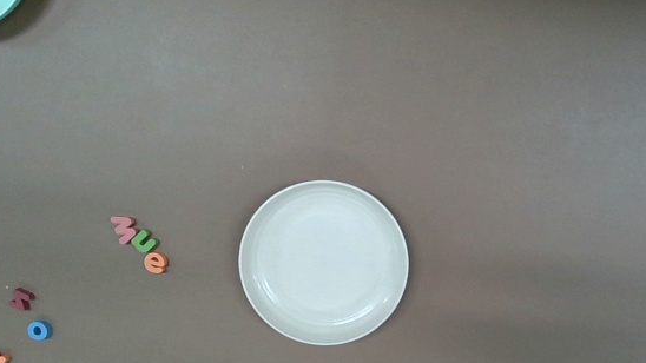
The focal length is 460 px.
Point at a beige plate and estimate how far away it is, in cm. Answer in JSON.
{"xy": [323, 262], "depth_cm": 55.4}
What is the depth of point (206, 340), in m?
0.58
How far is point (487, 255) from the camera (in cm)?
55.2
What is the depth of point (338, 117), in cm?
53.0
